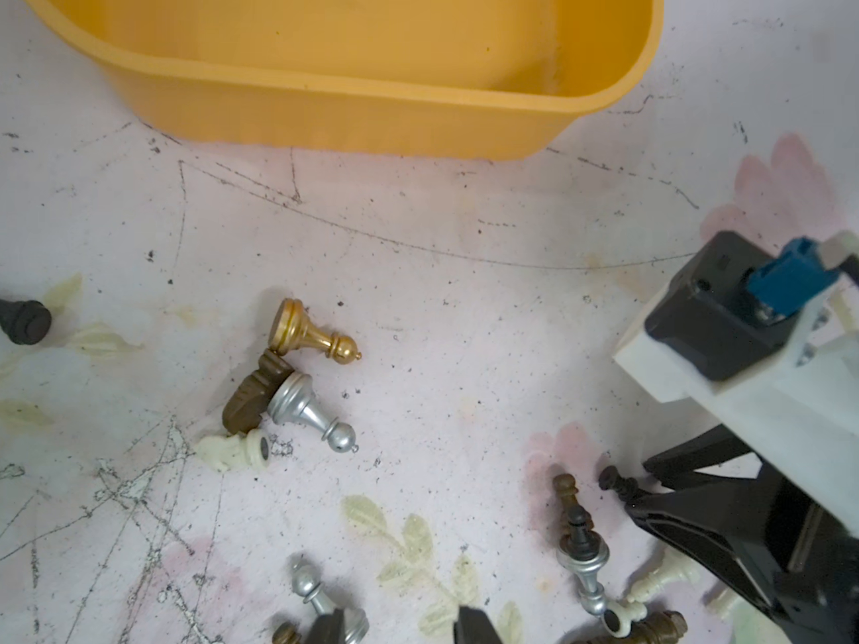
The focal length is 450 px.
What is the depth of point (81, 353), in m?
0.197
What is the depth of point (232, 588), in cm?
20.6
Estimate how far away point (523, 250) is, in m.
0.240
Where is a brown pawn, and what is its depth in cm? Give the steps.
Pixel: (248, 403)
Opposite edges: (229, 433), (282, 358)
Size in pixels = √((282 − 229)² + (433 − 358)²) = 92 px
Real size ≈ 3.8 cm
Depth = focal length × real size / size in pixels = 450 × 3.8 / 92 = 18.6 cm
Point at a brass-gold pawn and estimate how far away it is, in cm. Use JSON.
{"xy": [293, 334], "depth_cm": 19.3}
